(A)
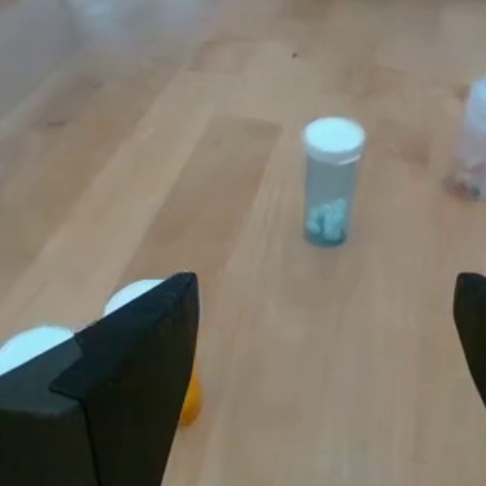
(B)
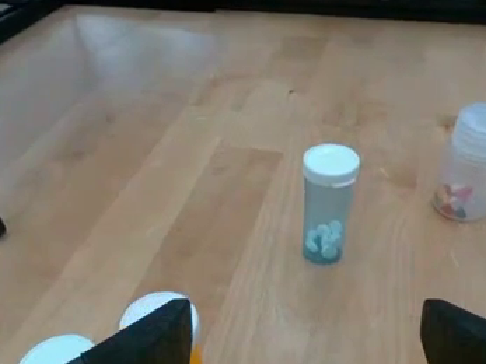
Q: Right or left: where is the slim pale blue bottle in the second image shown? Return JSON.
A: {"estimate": "right"}
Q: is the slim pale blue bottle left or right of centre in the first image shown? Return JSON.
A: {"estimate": "right"}
